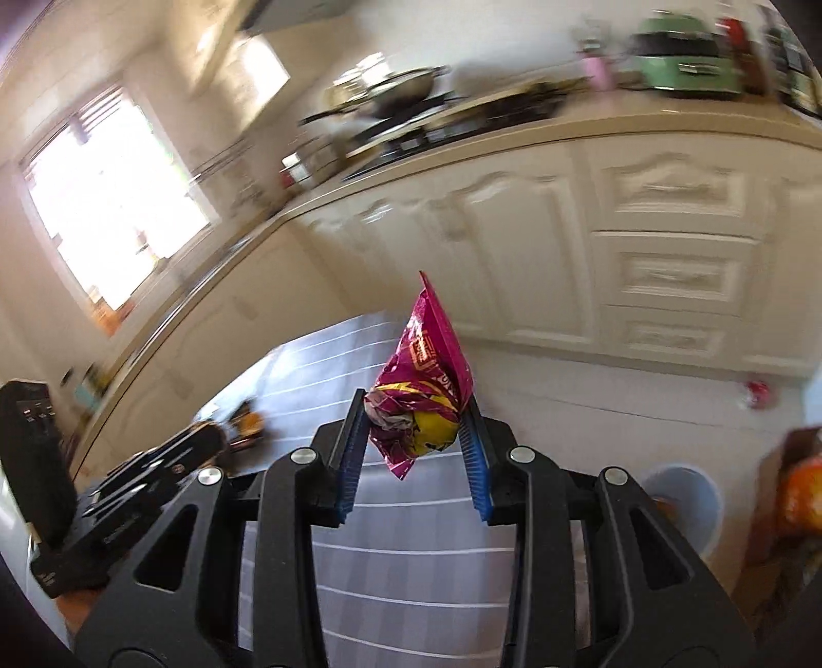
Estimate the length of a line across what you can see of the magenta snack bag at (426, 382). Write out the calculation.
True span ≈ 3.1 cm
Opposite edges: (385, 364), (467, 400)
Span in the image = √((467 − 385)² + (400 − 364)²) = 90 px
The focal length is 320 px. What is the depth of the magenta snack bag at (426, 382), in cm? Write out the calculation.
Depth = focal length × true span ÷ span in the image = 320 × 3.1 ÷ 90 = 11.0 cm
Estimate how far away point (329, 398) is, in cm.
33.8
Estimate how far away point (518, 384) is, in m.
1.058
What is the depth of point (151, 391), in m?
0.915
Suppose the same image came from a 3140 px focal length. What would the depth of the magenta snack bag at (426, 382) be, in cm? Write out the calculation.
Depth = focal length × true span ÷ span in the image = 3140 × 3.1 ÷ 90 = 108.2 cm
